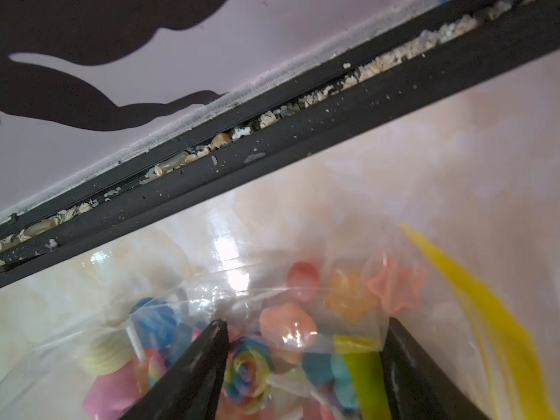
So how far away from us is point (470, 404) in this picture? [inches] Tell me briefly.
From where the picture was taken, point (470, 404) is about 2.2 in away.
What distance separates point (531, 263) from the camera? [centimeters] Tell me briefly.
The distance from the camera to point (531, 263) is 8.3 cm.
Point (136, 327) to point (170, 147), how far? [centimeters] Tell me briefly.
The straight-line distance between point (136, 327) and point (170, 147) is 8.6 cm.
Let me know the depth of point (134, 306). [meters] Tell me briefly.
Seen from the camera, point (134, 306) lies at a depth of 0.126 m.
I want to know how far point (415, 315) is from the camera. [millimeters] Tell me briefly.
The distance between the lens and point (415, 315) is 91 mm.
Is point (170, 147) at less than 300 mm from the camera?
yes
